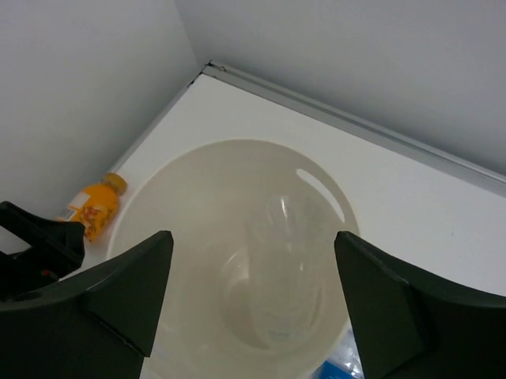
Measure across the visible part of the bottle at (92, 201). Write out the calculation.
Actual size ≈ 6.4 cm
Endpoints: (80, 191), (112, 218)
Size in the image = √((112 - 80)² + (218 - 191)²) = 42 px
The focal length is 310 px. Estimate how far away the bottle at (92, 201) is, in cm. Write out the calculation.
Depth = focal length · actual size / size in the image = 310 · 6.4 / 42 = 47.2 cm
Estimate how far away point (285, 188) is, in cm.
30.3
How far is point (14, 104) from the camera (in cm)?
48.4
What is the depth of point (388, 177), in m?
0.492
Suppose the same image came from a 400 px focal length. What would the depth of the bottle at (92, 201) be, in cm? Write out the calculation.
Depth = focal length · actual size / size in the image = 400 · 6.4 / 42 = 61.0 cm
